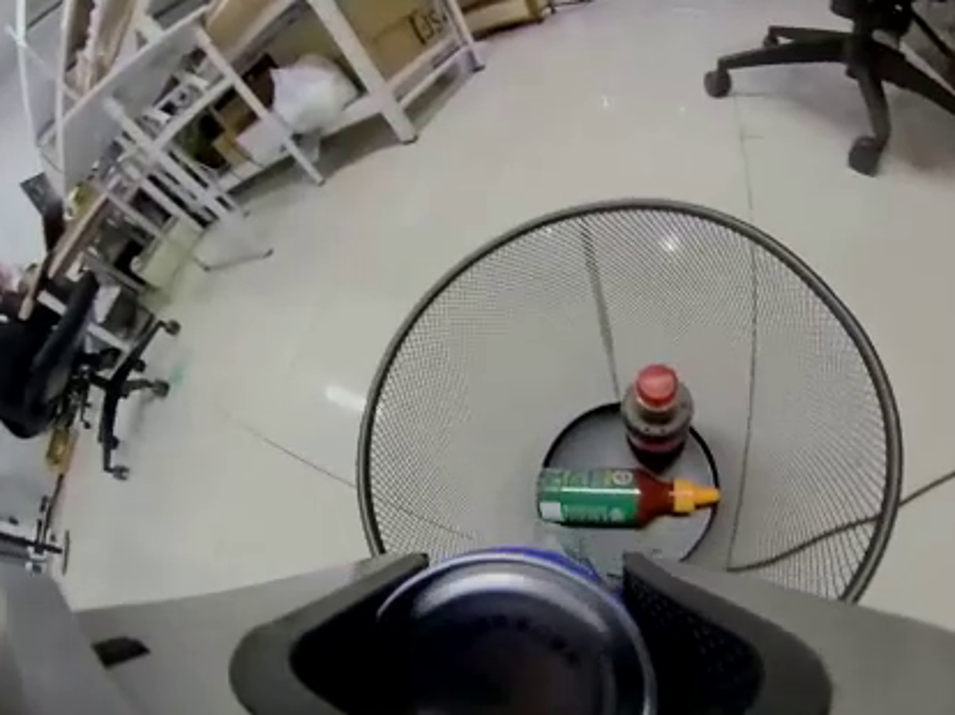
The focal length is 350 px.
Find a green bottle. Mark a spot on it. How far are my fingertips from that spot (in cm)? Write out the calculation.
Where the fingertips would meet: at (506, 541), depth ≈ 10.7 cm
Green bottle: at (605, 499), depth ≈ 32.3 cm
Forward = object depth - fingertip depth = 32.3 - 10.7 = 21.6 cm
Right of the fingertips ≈ 8.2 cm
Down from the fingertips ≈ 6.5 cm
Distance = sqrt(forward^2 + right^2 + down^2) = sqrt(21.6^2 + 8.2^2 + 6.5^2) = 24.0 cm
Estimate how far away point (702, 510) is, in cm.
32.4
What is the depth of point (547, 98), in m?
0.832
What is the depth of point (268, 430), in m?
0.624
